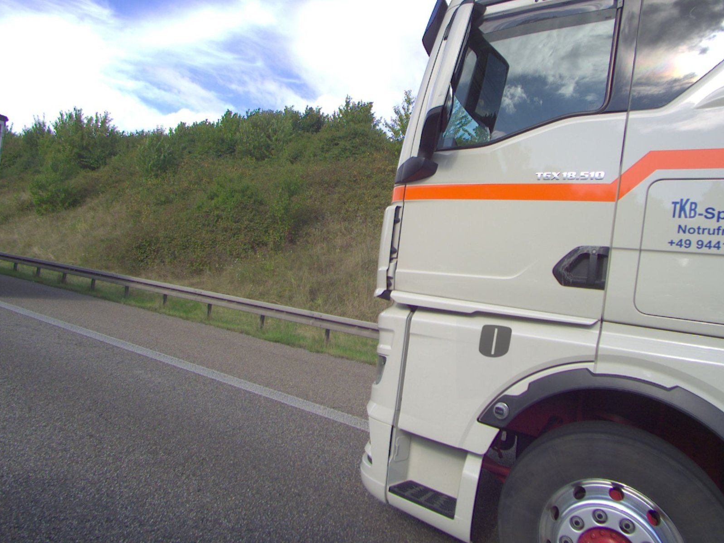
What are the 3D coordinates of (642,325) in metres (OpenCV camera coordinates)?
(1.23, 0.23, 1.90)

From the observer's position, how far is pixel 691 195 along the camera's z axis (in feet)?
5.99

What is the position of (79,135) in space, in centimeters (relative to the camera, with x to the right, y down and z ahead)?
(-2800, -1293, 4579)

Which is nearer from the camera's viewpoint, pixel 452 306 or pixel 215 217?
pixel 452 306

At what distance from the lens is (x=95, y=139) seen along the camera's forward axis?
4661 centimetres

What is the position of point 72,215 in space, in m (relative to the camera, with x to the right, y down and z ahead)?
(-19.20, -3.56, 30.52)

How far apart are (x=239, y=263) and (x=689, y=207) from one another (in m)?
15.9

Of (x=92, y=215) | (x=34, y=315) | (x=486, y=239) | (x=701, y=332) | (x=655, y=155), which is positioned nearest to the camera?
(x=701, y=332)

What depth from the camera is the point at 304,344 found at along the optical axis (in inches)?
388

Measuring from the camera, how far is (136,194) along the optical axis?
3306 cm

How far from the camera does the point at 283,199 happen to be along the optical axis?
19.1m

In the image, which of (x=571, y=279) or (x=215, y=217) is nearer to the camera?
(x=571, y=279)

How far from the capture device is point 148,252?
65.5 feet

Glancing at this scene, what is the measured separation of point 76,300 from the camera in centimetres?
1223

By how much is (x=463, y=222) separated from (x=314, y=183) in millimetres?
22373

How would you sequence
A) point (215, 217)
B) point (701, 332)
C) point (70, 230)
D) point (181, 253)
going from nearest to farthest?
point (701, 332) → point (181, 253) → point (215, 217) → point (70, 230)

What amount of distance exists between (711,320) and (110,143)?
54.0 m

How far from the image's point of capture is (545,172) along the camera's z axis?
7.08 ft

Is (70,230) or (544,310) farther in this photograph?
(70,230)

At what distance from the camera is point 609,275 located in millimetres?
1956

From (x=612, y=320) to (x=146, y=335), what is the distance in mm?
8302

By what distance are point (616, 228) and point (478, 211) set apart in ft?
2.14

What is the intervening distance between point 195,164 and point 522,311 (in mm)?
35776
